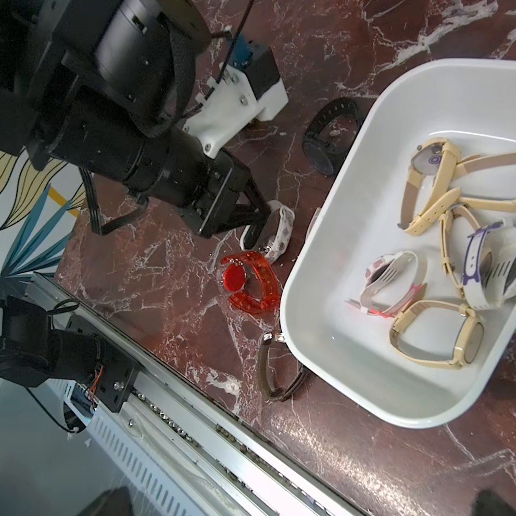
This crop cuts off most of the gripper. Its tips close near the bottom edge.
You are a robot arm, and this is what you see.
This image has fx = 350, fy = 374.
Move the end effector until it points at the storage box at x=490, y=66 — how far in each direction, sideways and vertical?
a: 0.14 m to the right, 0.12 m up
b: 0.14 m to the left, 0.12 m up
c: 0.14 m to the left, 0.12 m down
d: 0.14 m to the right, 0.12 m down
a

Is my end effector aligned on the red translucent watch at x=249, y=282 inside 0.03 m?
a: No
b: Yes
a

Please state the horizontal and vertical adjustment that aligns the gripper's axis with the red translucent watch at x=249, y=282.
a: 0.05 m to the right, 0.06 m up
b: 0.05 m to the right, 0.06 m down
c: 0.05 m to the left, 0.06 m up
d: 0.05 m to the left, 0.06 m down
d

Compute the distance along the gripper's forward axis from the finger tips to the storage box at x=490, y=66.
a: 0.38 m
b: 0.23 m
b

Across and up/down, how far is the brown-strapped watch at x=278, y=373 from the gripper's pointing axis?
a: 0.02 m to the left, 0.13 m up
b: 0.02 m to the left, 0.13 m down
b

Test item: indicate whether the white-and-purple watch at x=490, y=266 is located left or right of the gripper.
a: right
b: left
a

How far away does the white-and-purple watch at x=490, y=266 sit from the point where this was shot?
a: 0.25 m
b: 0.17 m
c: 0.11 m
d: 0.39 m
a

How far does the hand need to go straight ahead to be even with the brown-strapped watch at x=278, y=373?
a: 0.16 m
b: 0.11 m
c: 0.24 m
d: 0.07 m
c

